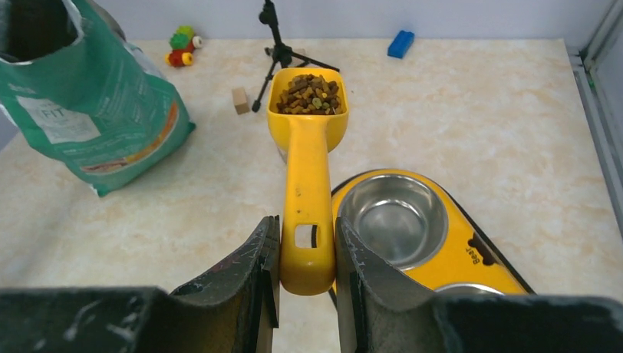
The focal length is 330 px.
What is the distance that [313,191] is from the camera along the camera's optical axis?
0.492 ft

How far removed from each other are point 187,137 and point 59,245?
274mm

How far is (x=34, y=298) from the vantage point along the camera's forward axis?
3.3 cm

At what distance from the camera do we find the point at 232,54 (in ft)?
2.545

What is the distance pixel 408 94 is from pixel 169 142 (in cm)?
42.8

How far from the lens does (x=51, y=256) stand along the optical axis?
0.534 meters

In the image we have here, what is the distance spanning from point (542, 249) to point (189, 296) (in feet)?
1.572

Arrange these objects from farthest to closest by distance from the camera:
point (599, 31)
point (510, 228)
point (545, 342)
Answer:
point (599, 31), point (510, 228), point (545, 342)

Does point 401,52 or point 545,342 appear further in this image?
point 401,52

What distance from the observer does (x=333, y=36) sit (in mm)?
748

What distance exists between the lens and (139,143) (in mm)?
443

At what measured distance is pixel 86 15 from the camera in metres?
0.323

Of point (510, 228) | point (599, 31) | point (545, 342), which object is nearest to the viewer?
point (545, 342)

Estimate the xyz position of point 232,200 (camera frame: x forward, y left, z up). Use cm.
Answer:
(54.0, 12.8, -3.9)

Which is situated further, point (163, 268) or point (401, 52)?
point (401, 52)

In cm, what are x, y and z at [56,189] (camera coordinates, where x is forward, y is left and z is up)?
(61.8, 47.4, -2.4)

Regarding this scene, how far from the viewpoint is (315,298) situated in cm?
43.0

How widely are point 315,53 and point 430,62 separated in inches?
9.54

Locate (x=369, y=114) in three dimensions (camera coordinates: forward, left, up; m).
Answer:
(0.598, -0.105, 0.111)

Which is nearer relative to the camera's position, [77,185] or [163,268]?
[163,268]

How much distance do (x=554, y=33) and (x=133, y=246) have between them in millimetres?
850

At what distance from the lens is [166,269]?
0.488m

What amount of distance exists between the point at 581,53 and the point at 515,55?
140mm
